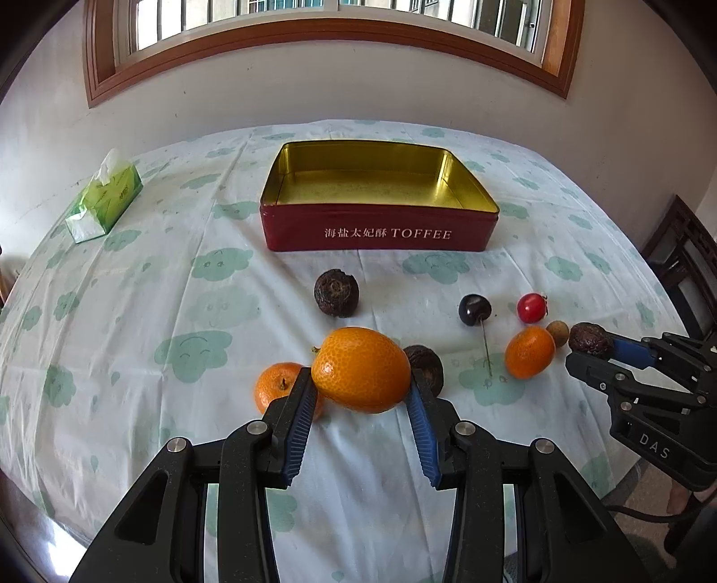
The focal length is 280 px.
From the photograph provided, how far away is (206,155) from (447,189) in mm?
447

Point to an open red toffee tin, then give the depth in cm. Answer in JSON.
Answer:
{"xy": [381, 233], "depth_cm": 25.0}

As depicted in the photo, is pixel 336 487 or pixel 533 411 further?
pixel 533 411

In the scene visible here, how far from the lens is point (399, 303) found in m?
0.23

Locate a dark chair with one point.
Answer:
(686, 265)

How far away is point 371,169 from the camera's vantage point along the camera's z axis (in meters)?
0.35

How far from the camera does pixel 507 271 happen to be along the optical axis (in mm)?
263

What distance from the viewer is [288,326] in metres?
0.20

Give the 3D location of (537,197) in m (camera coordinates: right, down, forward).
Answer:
(0.322, -0.194, 0.400)

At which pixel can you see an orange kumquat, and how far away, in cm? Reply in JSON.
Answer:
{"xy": [361, 369], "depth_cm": 9.9}

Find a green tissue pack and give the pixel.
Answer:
(105, 200)

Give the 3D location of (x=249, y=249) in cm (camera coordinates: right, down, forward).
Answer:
(-11.1, -5.4, 25.5)

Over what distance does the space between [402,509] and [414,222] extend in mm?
228

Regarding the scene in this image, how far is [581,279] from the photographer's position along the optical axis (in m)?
0.27

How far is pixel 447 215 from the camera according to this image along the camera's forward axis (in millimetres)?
238

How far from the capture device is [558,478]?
48 mm

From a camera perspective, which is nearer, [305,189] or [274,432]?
[274,432]

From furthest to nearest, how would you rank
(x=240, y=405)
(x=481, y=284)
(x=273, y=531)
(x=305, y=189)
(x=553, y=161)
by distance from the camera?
(x=553, y=161)
(x=305, y=189)
(x=481, y=284)
(x=240, y=405)
(x=273, y=531)

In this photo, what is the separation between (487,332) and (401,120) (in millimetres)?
689

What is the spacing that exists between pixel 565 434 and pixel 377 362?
0.18 m

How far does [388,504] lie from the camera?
13.1 centimetres
